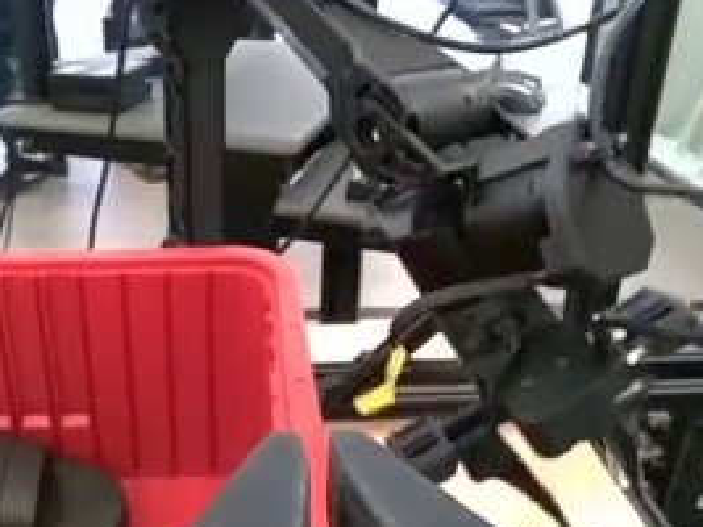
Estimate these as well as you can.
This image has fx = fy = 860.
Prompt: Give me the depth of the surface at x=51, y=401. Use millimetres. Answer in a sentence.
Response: In camera coordinates, the surface at x=51, y=401 has a depth of 639 millimeters.

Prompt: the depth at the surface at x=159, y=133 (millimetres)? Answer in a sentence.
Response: Measured from the camera, the surface at x=159, y=133 is 1119 millimeters away.

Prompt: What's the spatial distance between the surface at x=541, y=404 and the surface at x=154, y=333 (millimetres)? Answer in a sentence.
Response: The actual distance between the surface at x=541, y=404 and the surface at x=154, y=333 is close to 303 millimeters.

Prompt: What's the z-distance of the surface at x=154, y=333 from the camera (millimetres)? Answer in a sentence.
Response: From the viewpoint of this photo, the surface at x=154, y=333 is 628 millimeters away.

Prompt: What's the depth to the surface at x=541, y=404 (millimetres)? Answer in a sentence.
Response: Relative to the camera, the surface at x=541, y=404 sits at a depth of 449 millimeters.

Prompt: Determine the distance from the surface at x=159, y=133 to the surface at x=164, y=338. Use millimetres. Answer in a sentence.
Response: Between the surface at x=159, y=133 and the surface at x=164, y=338, the distance is 552 millimeters.

